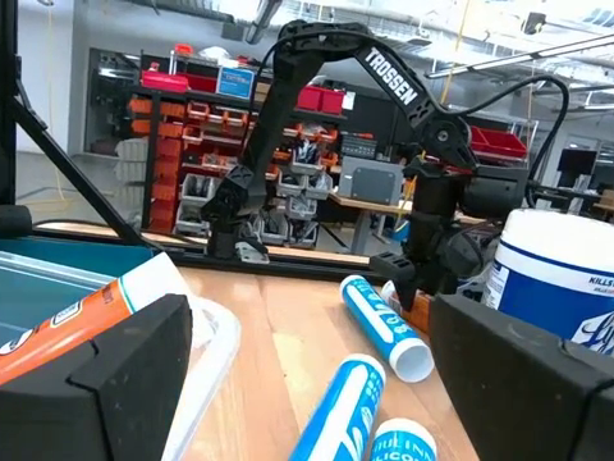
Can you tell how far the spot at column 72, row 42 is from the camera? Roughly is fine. From the lens, the spot at column 72, row 42 is about 474 centimeters away.
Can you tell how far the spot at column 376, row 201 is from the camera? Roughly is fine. From the lens, the spot at column 376, row 201 is about 241 centimeters away.
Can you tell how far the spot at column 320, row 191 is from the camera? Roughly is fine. From the lens, the spot at column 320, row 191 is about 229 centimeters away.
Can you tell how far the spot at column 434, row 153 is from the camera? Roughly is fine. From the lens, the spot at column 434, row 153 is about 53 centimeters away.
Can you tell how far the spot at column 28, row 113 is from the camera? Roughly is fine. From the lens, the spot at column 28, row 113 is about 57 centimeters away.
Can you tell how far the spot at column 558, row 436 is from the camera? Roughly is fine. From the lens, the spot at column 558, row 436 is about 7 centimeters away.
